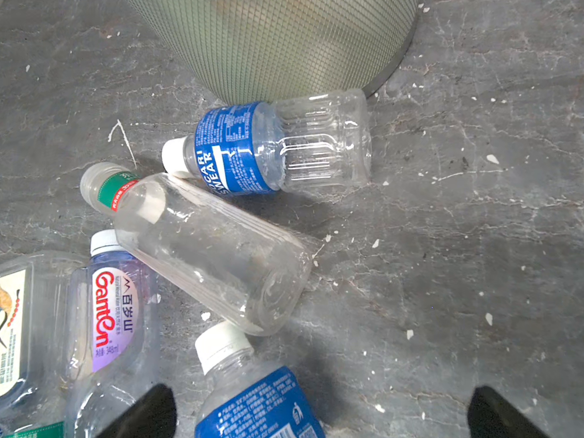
hmm, the Pocari Sweat bottle at 259,435... left of my hand or right?
a. left
b. right
Answer: a. left
How far is it, along the gripper's heading, from the fingertips to the Pocari Sweat bottle at 259,435?
a. 74 mm
b. 106 mm
c. 52 mm
d. 36 mm
Answer: d. 36 mm
Up or down, and how much, to bring the fingers in line with the Pocari Sweat bottle at 259,435 in the wrist camera picture?
a. down 77 mm
b. up 77 mm
Answer: a. down 77 mm
